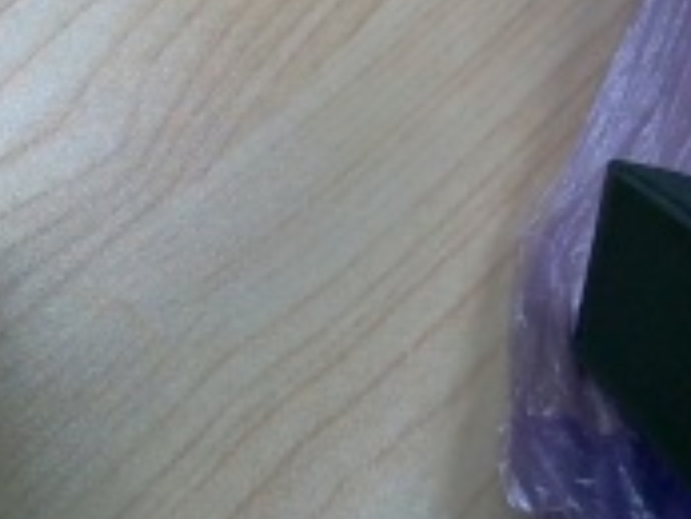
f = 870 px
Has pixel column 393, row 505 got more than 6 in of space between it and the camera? No
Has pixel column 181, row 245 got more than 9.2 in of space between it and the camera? No
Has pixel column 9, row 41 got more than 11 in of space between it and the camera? No
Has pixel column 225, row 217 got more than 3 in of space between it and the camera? Yes
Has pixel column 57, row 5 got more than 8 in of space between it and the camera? No
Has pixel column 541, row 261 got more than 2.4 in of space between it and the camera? Yes
